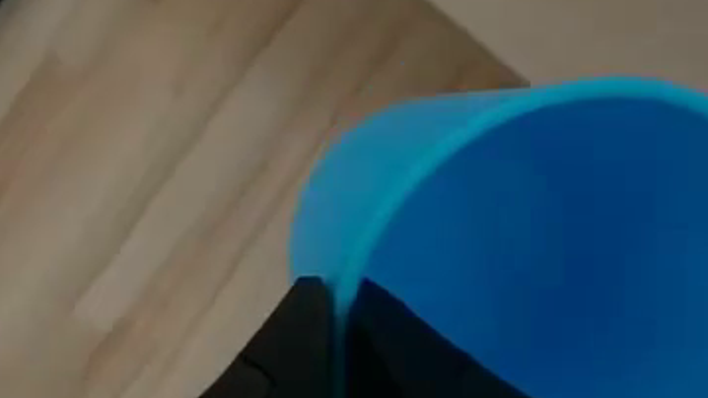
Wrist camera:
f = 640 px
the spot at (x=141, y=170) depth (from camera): 33 cm
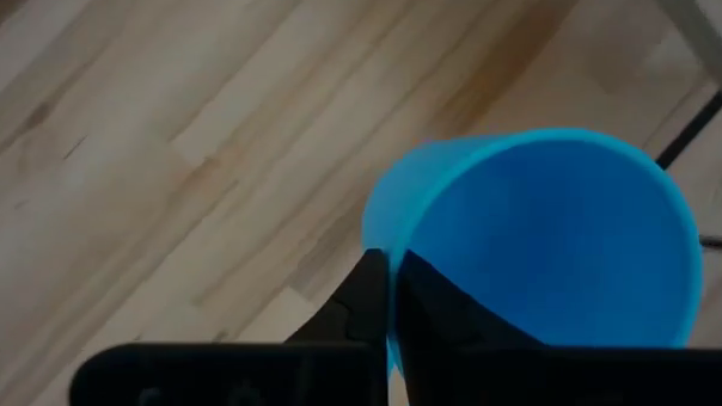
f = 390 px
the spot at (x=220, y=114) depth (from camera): 25 cm
